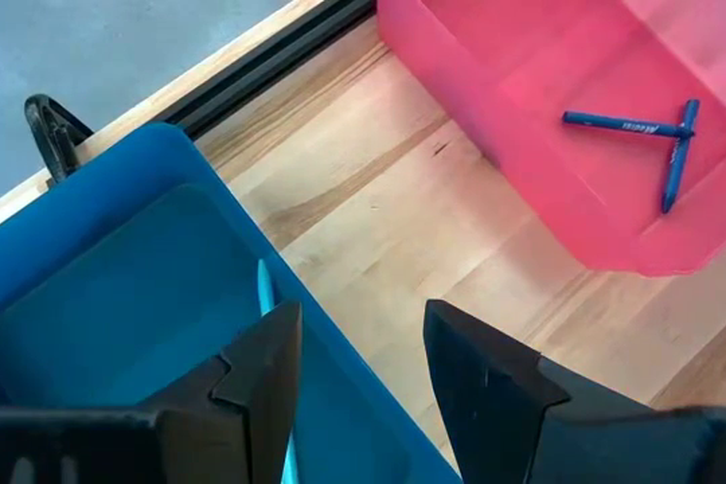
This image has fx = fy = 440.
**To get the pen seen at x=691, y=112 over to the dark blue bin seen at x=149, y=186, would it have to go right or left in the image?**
left

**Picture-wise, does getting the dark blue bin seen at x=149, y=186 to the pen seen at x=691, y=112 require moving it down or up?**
up

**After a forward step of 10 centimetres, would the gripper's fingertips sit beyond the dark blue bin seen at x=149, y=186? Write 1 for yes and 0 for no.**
0

